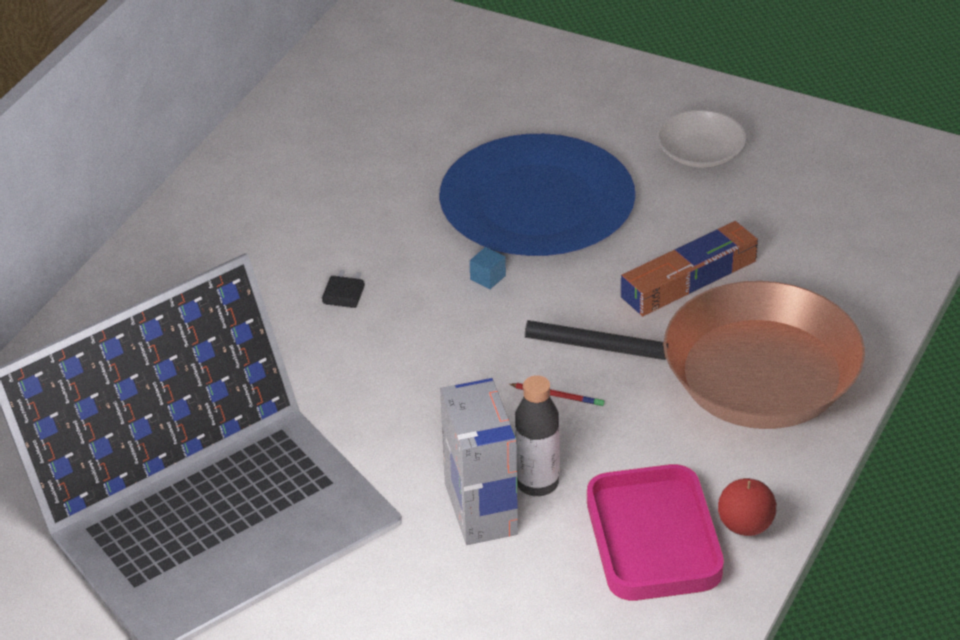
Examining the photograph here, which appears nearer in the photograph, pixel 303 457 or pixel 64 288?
pixel 303 457

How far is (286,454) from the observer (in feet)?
8.748

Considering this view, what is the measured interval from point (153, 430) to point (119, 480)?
0.069 m

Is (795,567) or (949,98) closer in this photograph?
(795,567)

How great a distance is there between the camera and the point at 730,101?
3.179 metres

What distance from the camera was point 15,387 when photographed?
8.286 feet

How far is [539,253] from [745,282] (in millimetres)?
273

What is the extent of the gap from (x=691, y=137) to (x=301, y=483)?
2.682ft

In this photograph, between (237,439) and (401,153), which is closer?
(237,439)

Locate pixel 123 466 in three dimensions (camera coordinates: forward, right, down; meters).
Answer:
(2.613, -0.407, 0.167)

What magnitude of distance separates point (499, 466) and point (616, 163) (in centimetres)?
69.0

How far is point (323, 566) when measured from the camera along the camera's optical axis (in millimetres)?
2546

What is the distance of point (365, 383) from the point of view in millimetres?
2771

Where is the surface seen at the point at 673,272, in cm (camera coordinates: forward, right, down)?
(285.1, 24.1, -5.9)

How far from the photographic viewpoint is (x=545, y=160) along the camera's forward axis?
3.080 meters

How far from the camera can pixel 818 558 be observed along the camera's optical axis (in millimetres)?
3554

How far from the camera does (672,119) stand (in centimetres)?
311.1
